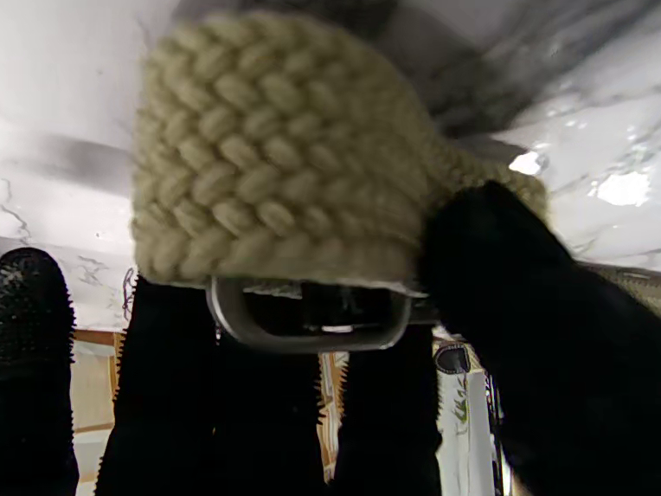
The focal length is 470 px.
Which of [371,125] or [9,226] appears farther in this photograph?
[9,226]

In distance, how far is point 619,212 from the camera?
166 millimetres

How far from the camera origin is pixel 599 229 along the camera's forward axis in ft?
0.605

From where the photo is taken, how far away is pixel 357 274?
0.074 meters

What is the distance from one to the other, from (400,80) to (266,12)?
0.023 metres

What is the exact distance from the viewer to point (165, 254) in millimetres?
69

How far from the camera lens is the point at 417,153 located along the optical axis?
0.081m

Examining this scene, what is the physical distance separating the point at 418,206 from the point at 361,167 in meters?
0.015

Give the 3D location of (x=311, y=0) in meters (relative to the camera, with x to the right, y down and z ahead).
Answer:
(-0.003, -0.035, 0.069)

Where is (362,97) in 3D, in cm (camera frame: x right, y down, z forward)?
(0.4, -2.2, 7.2)

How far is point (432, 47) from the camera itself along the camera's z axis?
0.082 m

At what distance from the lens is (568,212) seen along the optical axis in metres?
0.164

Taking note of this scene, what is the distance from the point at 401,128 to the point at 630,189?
98 mm

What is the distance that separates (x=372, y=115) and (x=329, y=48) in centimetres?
1.1

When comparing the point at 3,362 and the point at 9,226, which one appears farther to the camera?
the point at 9,226

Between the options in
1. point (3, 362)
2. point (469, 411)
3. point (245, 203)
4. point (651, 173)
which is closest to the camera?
point (245, 203)

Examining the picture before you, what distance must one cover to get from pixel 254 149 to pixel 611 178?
11.0cm

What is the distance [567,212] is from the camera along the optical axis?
0.538ft

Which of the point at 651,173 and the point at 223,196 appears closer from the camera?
the point at 223,196

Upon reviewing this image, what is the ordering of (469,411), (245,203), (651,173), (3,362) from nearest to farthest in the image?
(245,203) < (3,362) < (651,173) < (469,411)

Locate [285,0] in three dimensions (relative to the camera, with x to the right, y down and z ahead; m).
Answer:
(-0.007, -0.035, 0.069)

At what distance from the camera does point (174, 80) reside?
0.225ft
